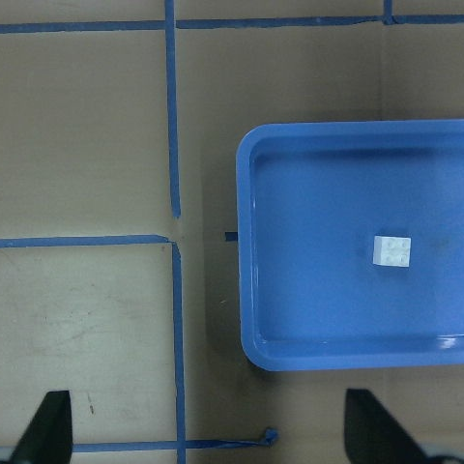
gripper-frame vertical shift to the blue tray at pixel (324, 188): up: 69mm
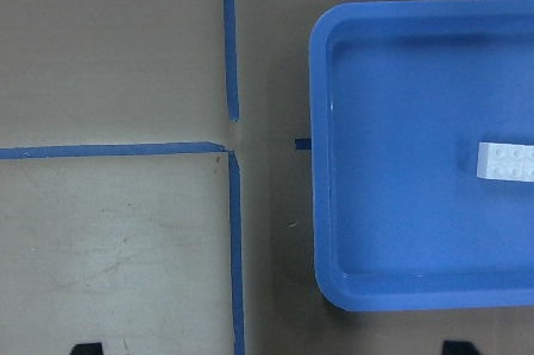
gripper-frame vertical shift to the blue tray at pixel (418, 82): up: 80mm
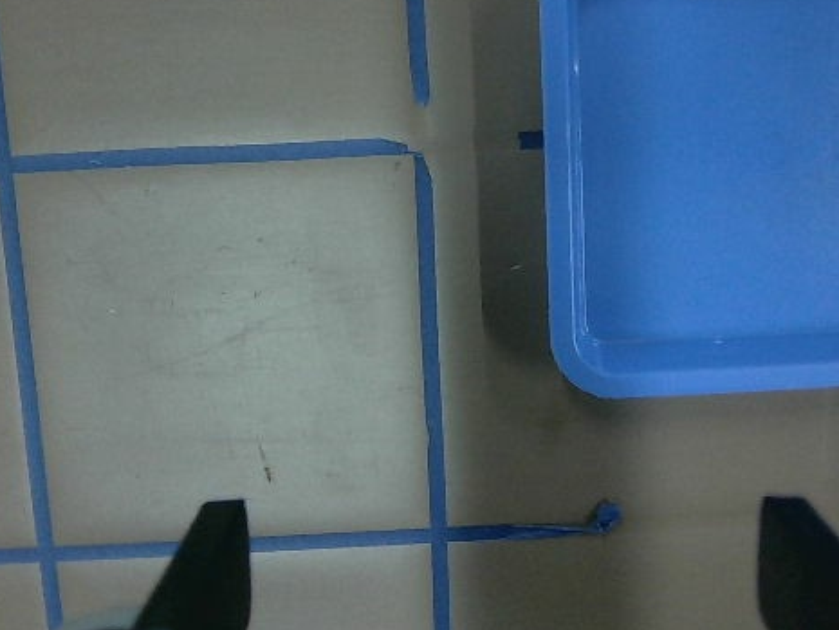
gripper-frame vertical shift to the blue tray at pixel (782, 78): up: 94mm
